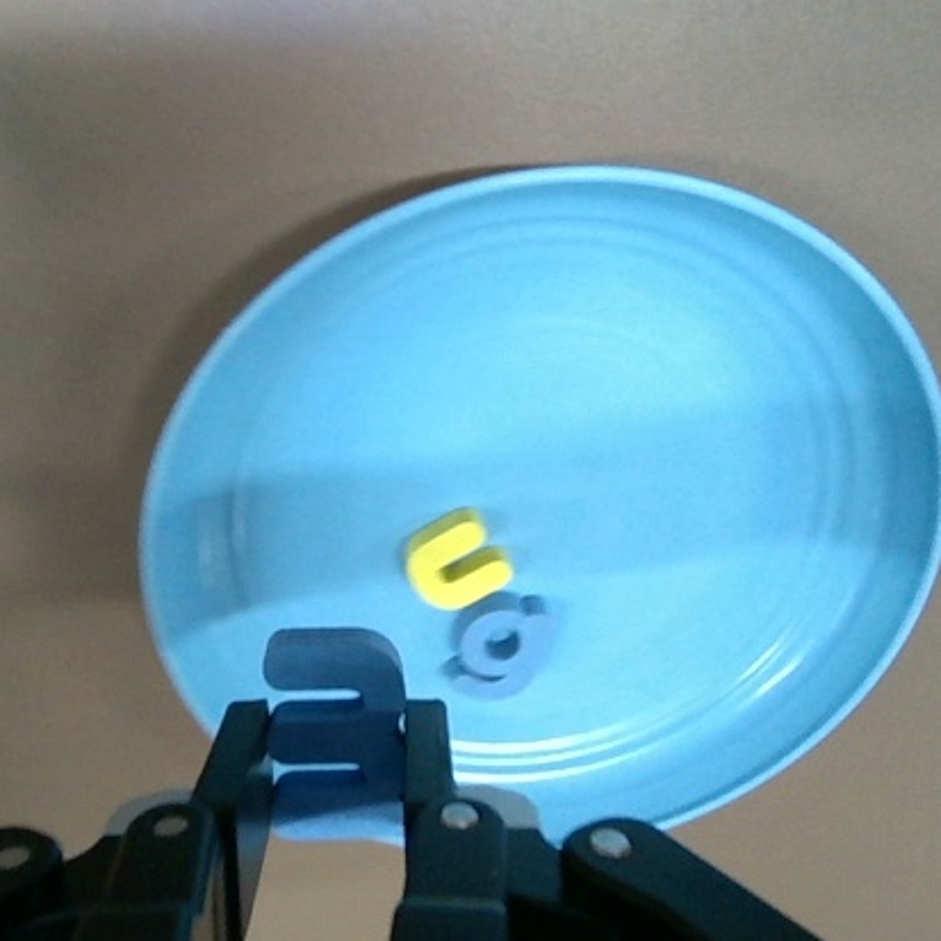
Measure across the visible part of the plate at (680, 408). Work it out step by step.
True size: about 19.1 cm
Edges: (196, 371), (924, 601)
Apparent size = sqrt((924 - 196)^2 + (601 - 371)^2) = 763 px
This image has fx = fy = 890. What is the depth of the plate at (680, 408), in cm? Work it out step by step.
Distance = focal length * true size / apparent size = 890 * 19.1 / 763 = 22.3 cm
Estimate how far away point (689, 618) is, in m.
0.247
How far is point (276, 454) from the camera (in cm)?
21.8
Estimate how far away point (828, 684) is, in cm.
24.2
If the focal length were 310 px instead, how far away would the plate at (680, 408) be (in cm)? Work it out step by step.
Distance = focal length * true size / apparent size = 310 * 19.1 / 763 = 7.8 cm
